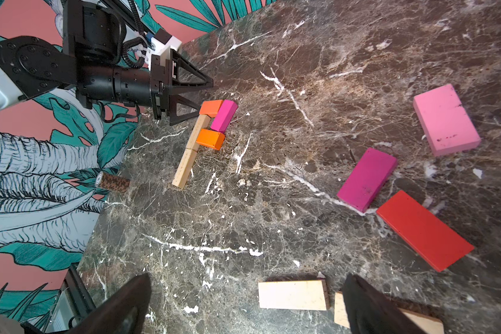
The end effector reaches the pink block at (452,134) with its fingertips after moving eighteen centimetres to the right, four centimetres up and eleven centimetres forward.
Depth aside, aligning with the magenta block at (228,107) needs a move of three centimetres to the left and two centimetres up.
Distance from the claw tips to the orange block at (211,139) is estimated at thirty-one centimetres.
